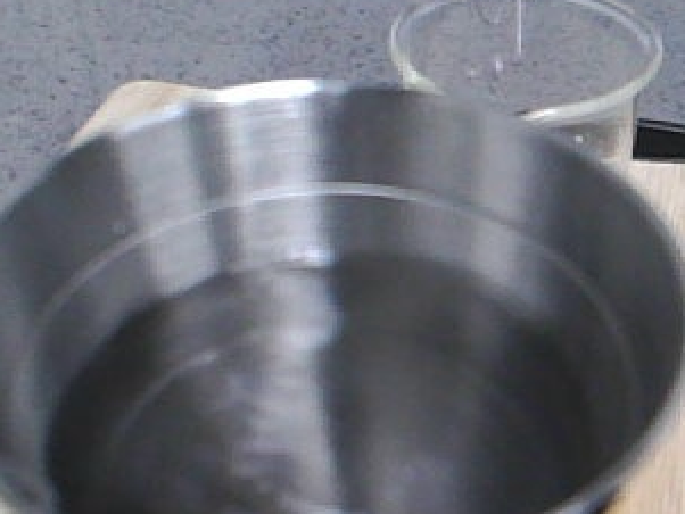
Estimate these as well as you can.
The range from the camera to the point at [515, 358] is 10.1 cm.
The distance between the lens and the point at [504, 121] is 9.9 cm.
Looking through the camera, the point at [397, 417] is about 10.1 cm away.
